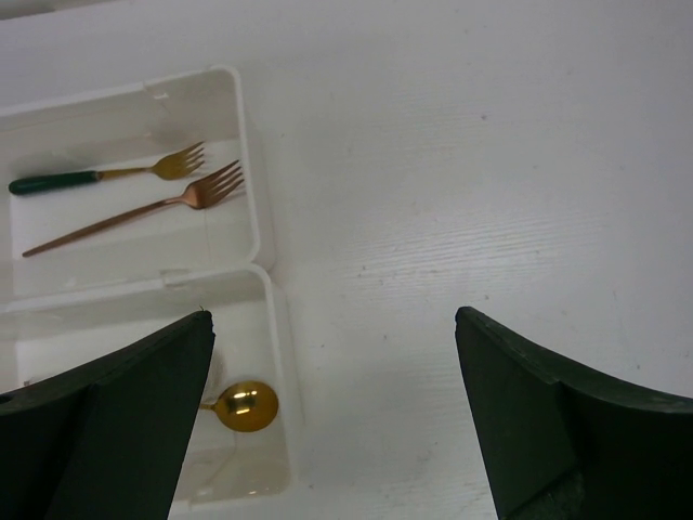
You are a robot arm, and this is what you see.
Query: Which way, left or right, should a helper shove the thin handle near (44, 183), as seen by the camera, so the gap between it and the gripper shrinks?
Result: right
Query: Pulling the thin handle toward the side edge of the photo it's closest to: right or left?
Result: left
